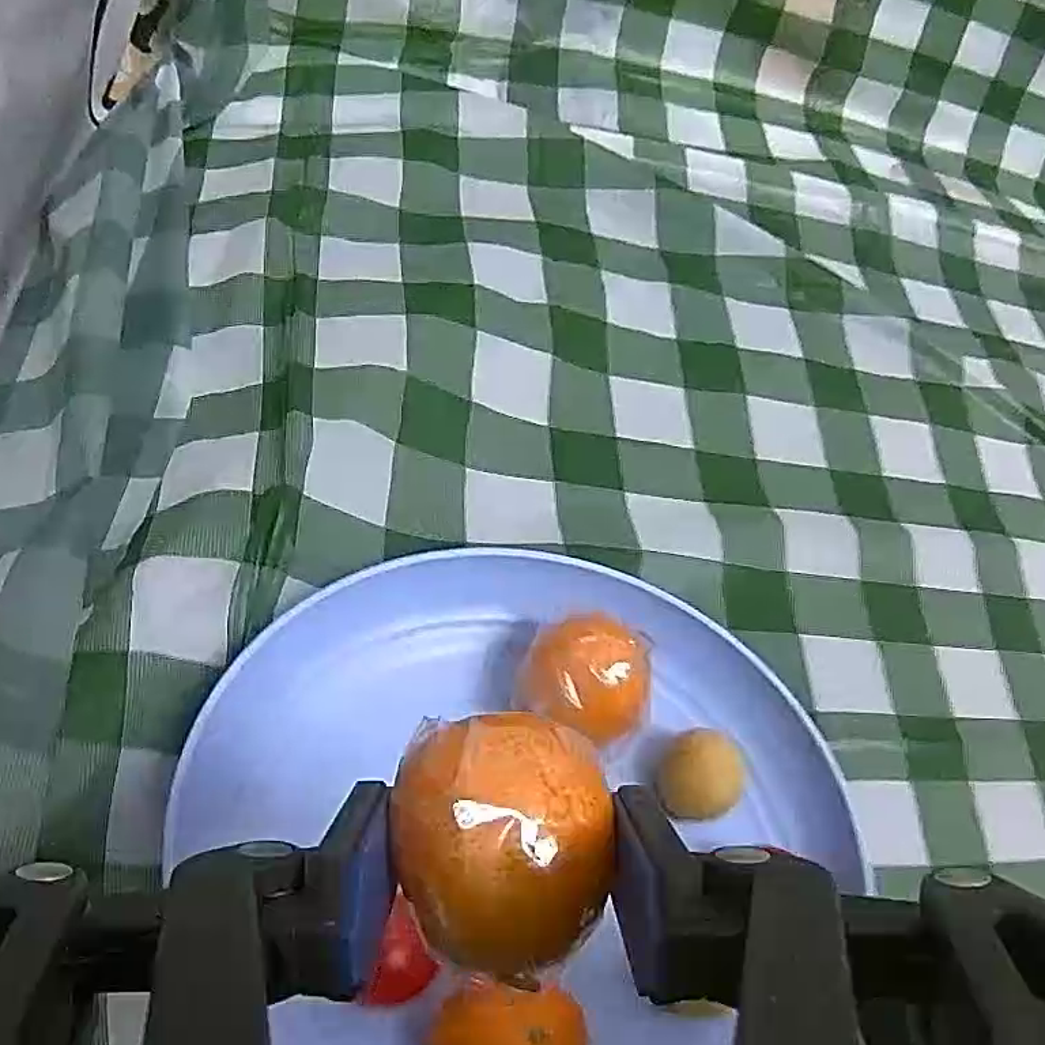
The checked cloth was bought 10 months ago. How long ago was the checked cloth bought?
10 months ago.

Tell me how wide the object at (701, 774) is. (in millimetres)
Probably around 28 mm.

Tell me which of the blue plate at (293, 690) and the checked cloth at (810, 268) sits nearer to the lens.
That would be the blue plate.

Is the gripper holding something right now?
Yes, it is.

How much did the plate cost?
The photo can't tell me that.

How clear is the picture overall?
It is fairly clear and evenly lit, though a little grainy, with bright glints on the shiny wrapping.

